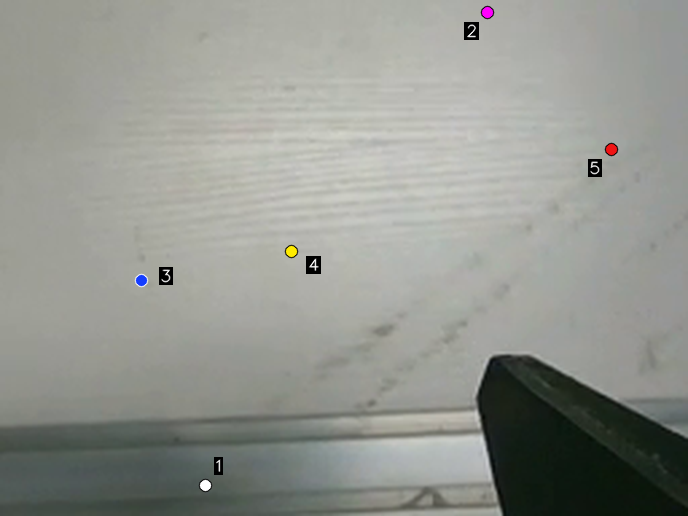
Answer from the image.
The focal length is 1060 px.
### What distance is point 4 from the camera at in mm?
around 413 mm

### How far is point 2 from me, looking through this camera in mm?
around 428 mm

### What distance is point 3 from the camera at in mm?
around 401 mm

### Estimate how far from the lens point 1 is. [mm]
around 404 mm

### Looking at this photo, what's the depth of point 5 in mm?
around 436 mm

